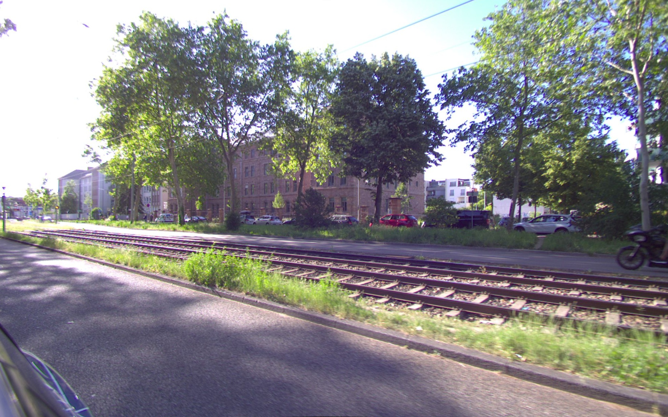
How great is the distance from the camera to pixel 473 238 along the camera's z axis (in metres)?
19.5

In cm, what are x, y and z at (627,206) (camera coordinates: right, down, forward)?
(1479, -4, 1719)

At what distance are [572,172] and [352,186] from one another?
26112 millimetres

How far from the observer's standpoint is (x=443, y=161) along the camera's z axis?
28.6 metres

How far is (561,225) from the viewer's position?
21.8 m

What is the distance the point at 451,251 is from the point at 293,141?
705 inches

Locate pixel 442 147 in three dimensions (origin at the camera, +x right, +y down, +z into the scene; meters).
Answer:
(9.37, -4.85, 28.76)

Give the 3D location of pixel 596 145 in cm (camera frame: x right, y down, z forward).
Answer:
(2294, -520, 2970)

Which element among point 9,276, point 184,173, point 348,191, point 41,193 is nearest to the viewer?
point 9,276

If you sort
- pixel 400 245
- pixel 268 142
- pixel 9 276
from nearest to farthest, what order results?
pixel 9 276
pixel 400 245
pixel 268 142

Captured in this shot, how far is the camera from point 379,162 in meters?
26.2

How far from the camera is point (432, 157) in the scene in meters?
29.0

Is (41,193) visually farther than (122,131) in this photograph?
Yes

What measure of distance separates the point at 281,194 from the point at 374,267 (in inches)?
2275

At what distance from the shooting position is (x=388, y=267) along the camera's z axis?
11262mm

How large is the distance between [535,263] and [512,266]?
1.49m

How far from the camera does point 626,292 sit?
24.3ft

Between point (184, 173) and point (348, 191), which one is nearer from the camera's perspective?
point (184, 173)

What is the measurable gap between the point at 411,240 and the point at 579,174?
20886 mm

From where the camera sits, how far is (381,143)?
2410 cm

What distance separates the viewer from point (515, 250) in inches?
632

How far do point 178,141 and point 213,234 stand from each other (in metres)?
12.7
